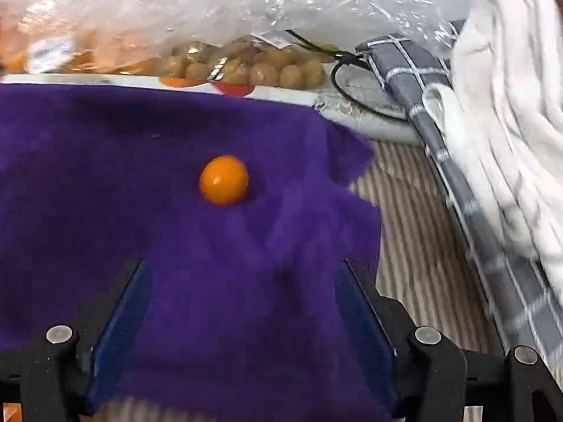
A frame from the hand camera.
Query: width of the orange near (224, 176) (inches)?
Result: 1.3 inches
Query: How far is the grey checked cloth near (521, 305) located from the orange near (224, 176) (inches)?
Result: 8.8 inches
